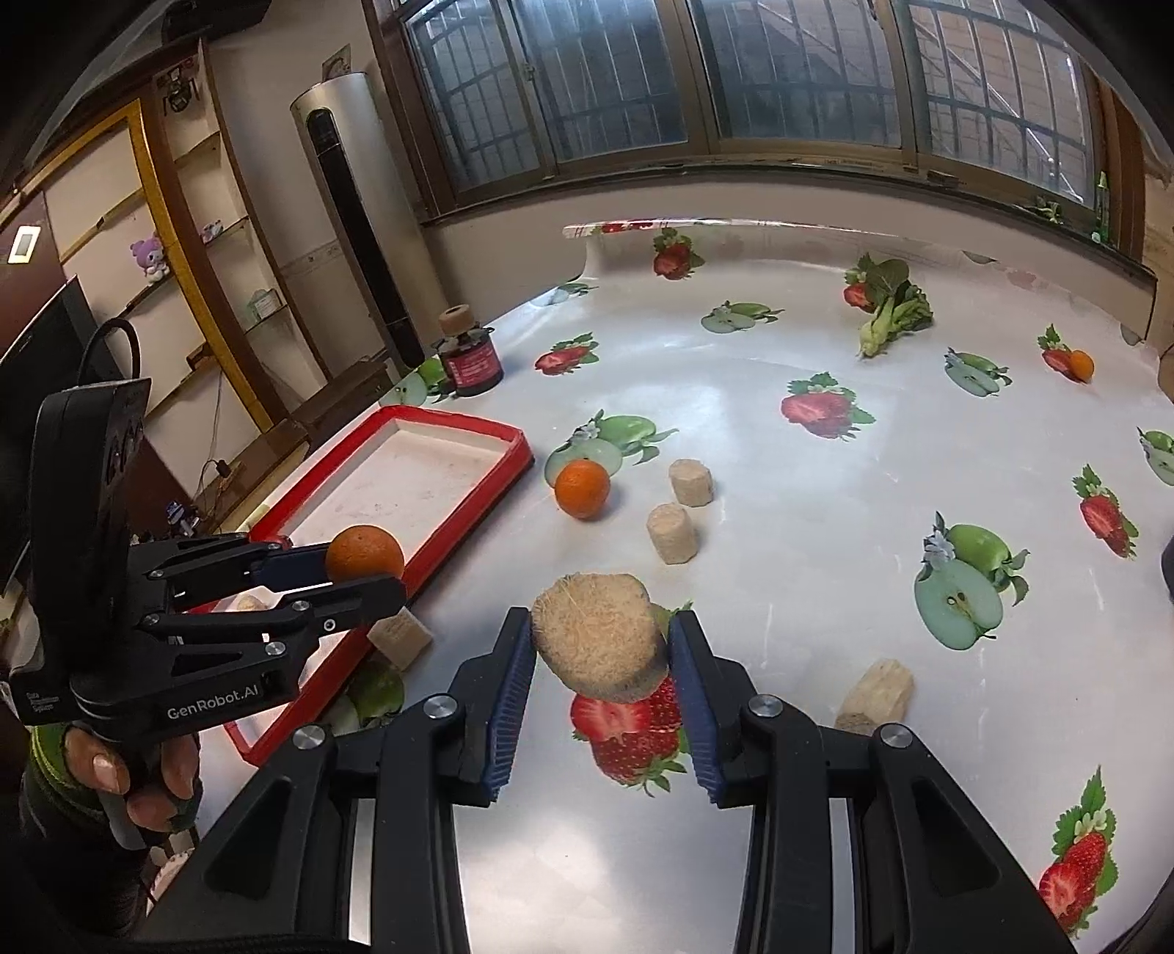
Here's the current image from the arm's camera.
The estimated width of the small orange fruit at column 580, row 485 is 3.3 cm.
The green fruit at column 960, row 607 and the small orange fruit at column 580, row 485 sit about 23.4 cm from each other.
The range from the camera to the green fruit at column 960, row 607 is 18.1 cm.
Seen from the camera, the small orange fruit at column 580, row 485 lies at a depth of 27.1 cm.
